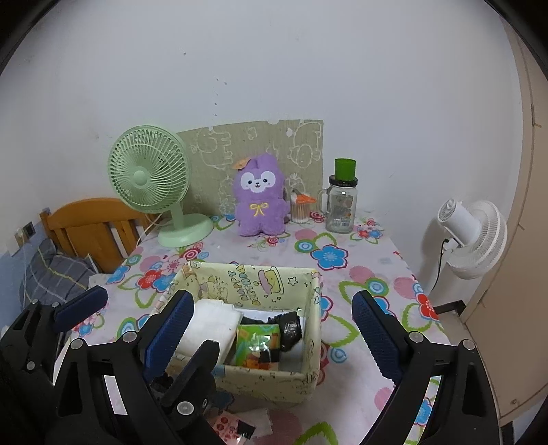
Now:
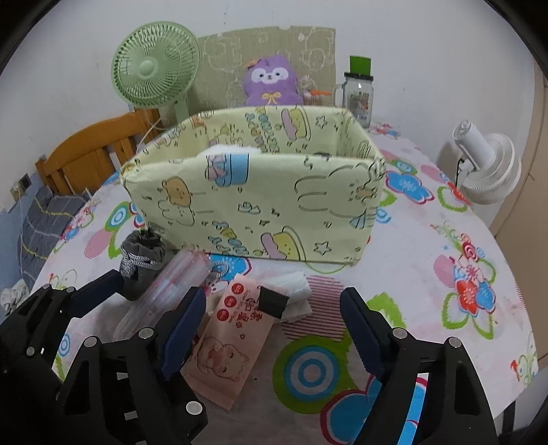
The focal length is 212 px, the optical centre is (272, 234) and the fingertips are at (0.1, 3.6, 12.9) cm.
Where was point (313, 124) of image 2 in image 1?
[286, 283]
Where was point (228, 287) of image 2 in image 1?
[219, 418]
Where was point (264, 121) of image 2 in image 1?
[244, 278]
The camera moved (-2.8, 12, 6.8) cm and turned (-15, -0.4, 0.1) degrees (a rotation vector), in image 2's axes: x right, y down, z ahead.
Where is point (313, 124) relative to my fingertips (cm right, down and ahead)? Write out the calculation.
Match in image 1: (286, 283)
Lens distortion: too large to triangulate
Depth: about 21.9 cm
Right of the camera: about 4.8 cm
Down from the camera: about -12.9 cm
Offset = (right, down, depth) - fingertips = (4.8, -12.9, 21.9) - (0.1, 3.6, 12.9) = (4.7, -16.5, 9.0) cm
If I closed now, would that point be between the fingertips? no
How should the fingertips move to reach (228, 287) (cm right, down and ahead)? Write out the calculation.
Match in image 1: (219, 418)
Lens distortion: too large to triangulate
Depth: about 14.1 cm
Right of the camera: about -3.0 cm
Down from the camera: about 3.7 cm
Offset = (right, down, depth) - fingertips = (-3.0, 3.7, 14.1) - (0.1, 3.6, 12.9) = (-3.1, 0.1, 1.2) cm
If I closed now, would that point be between the fingertips? maybe
